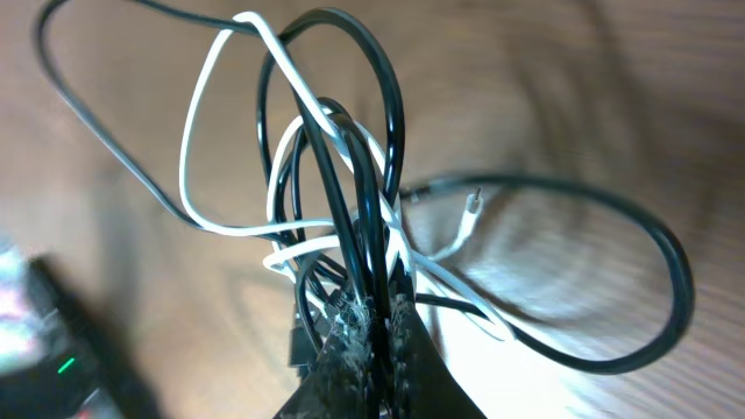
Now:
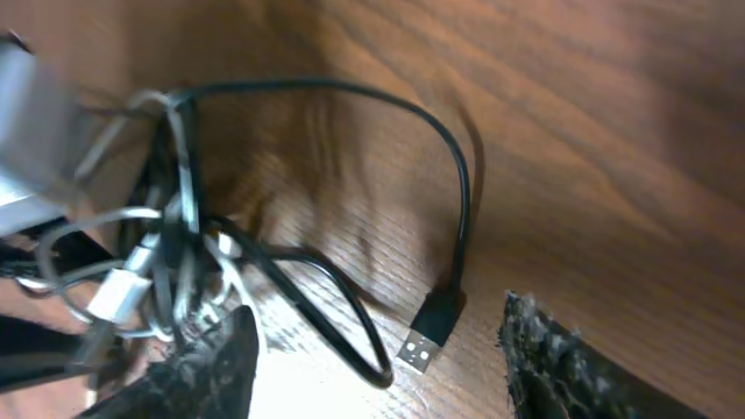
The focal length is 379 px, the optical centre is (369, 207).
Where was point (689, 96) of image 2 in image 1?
out of view
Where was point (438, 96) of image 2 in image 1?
out of view
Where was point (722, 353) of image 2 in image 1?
out of view
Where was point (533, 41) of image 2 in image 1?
out of view
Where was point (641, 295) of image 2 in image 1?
out of view
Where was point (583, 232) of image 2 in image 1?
out of view
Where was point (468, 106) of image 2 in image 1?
out of view
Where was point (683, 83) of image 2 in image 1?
out of view
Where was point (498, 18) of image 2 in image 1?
out of view
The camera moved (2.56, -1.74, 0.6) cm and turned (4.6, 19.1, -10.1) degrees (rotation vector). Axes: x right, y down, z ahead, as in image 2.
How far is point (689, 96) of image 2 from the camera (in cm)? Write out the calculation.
In image 1: out of view, so can't triangulate
Depth ≈ 13.7 cm
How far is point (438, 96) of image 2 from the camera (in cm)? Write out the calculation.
In image 1: out of view, so can't triangulate
Depth ≈ 16.0 cm
